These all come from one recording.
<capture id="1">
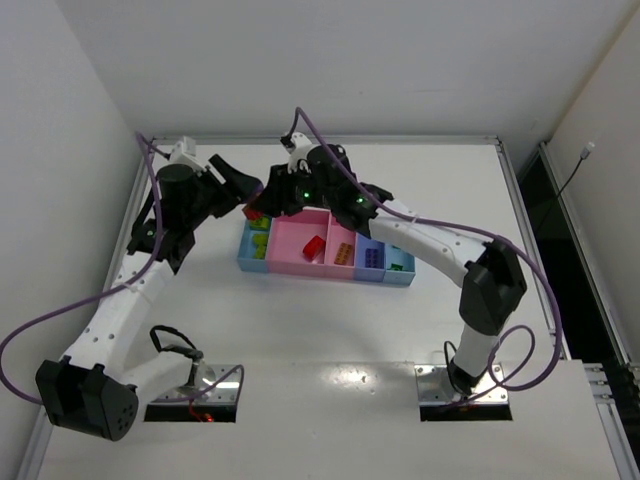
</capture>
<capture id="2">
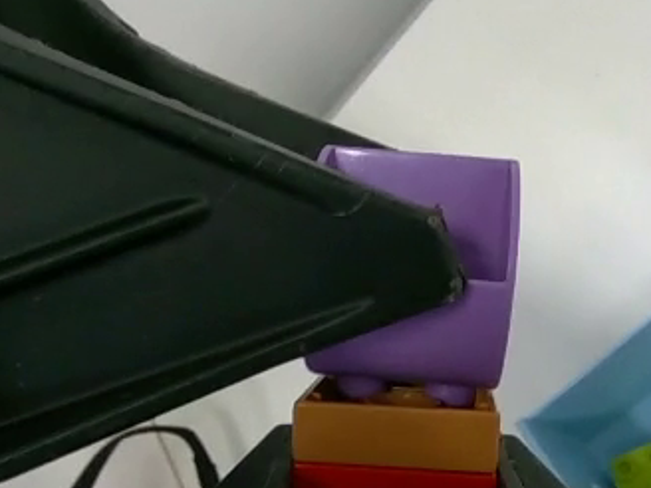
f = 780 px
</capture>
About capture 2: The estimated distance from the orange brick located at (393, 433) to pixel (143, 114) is 0.06 meters.
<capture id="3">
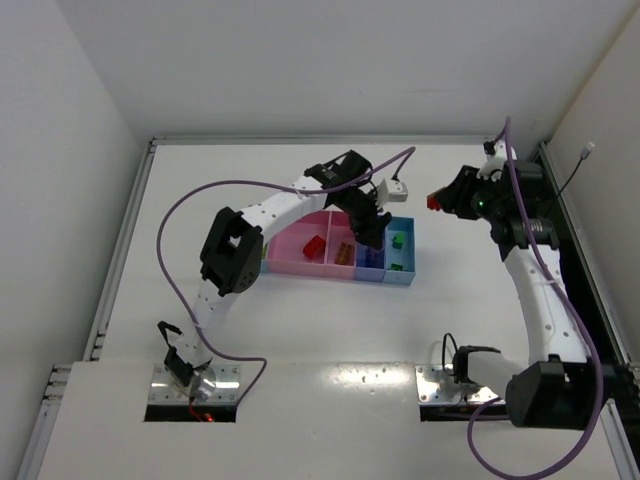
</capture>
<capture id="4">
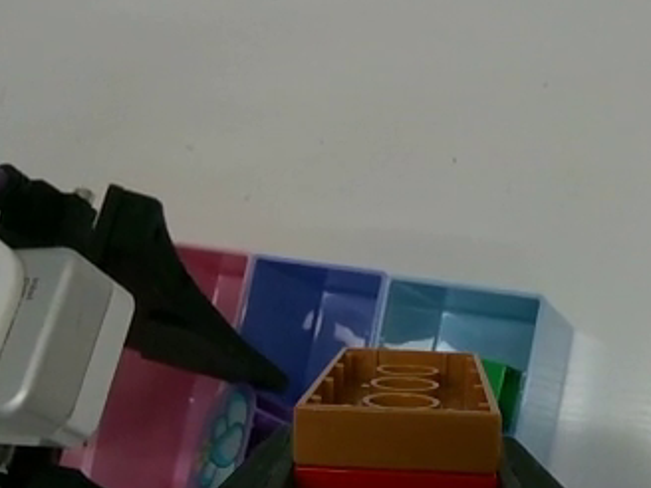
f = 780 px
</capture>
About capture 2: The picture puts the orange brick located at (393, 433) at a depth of 0.12 meters.
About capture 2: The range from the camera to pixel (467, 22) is 0.55 meters.
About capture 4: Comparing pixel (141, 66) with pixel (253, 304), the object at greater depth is pixel (141, 66).
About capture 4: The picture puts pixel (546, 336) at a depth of 0.34 meters.
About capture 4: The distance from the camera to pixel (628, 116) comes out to 0.40 meters.
